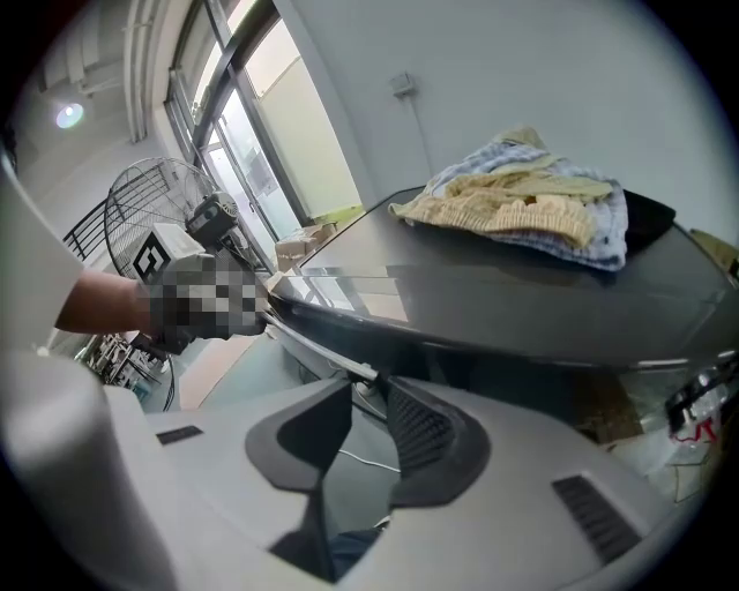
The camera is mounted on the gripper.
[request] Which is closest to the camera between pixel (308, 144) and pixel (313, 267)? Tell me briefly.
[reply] That would be pixel (313, 267).
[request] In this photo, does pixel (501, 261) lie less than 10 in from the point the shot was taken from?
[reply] yep
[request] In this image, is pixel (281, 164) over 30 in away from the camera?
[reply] yep
